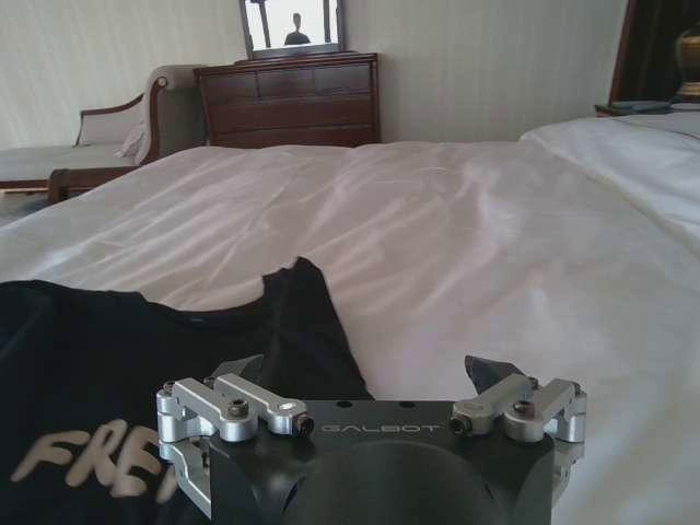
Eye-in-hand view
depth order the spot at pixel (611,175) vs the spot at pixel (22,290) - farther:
the spot at pixel (611,175)
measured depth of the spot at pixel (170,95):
259.9 centimetres
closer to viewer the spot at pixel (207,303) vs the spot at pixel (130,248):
the spot at pixel (207,303)
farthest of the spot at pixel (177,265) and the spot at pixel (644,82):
the spot at pixel (644,82)
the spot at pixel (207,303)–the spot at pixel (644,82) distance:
324.5 centimetres
